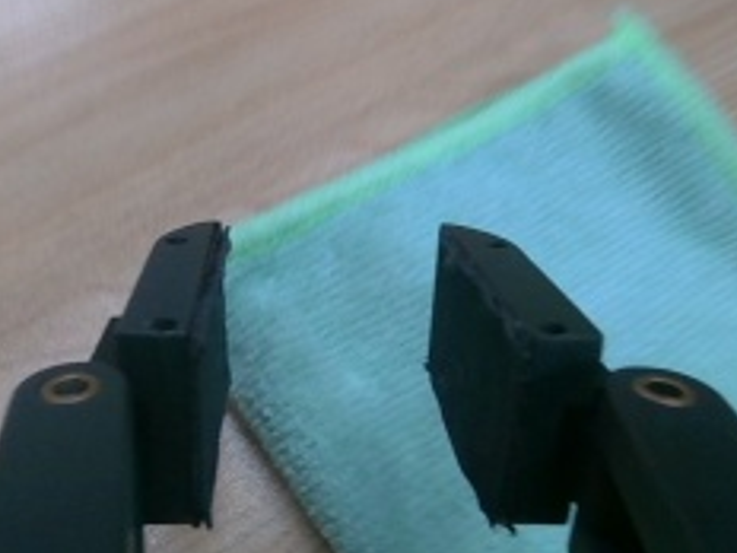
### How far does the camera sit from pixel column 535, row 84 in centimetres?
18.3

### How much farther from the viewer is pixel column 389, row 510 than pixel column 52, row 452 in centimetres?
6.5

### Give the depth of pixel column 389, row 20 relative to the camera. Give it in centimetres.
18.2

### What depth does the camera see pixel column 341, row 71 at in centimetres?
17.1

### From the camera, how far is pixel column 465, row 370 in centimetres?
8.8

